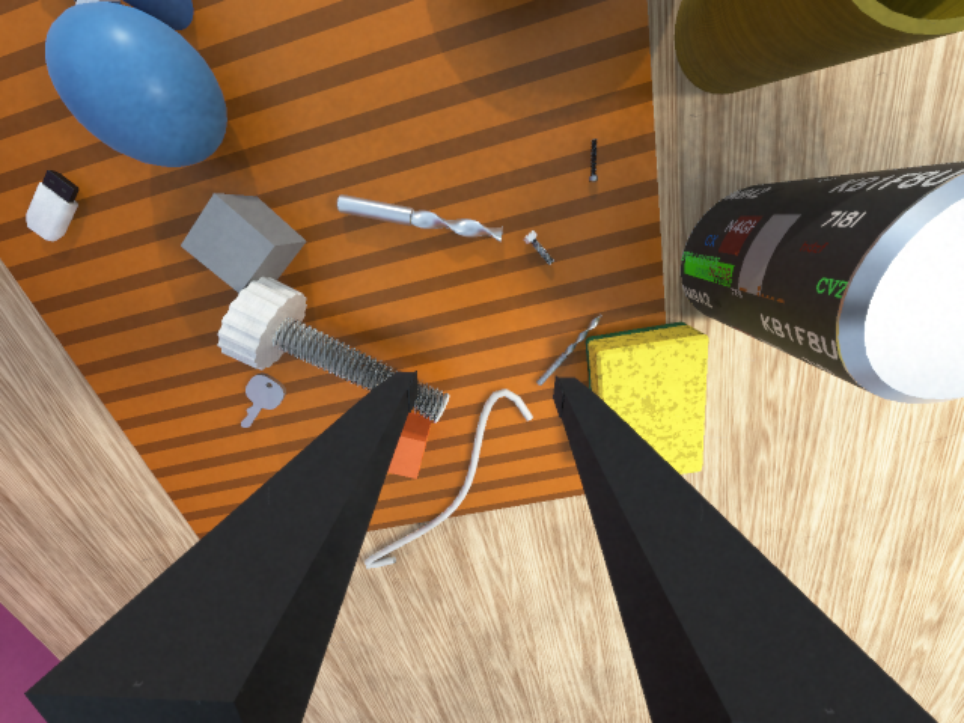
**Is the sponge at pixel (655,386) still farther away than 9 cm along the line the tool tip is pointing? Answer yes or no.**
No

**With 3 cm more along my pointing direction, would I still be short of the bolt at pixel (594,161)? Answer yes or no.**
Yes

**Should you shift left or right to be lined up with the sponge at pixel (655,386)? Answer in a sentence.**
The lateral correction needed for the sponge at pixel (655,386) is to the right.

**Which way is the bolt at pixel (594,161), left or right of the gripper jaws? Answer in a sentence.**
The bolt at pixel (594,161) is positioned to the gripper's right.

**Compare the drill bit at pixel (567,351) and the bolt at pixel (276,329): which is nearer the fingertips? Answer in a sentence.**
Checking the drill bit at pixel (567,351) against the bolt at pixel (276,329), the one nearer my gripper is the drill bit.

